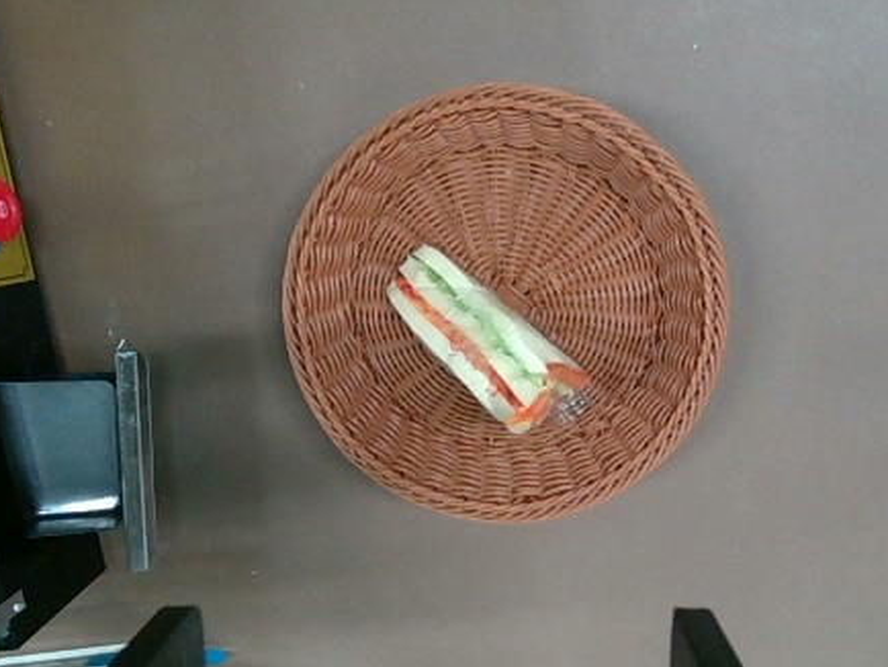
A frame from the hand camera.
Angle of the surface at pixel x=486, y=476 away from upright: 39 deg
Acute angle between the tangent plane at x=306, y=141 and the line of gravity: 90 deg
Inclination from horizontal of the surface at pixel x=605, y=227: 6 deg
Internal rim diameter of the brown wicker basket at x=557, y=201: 272 mm
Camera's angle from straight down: 15 deg
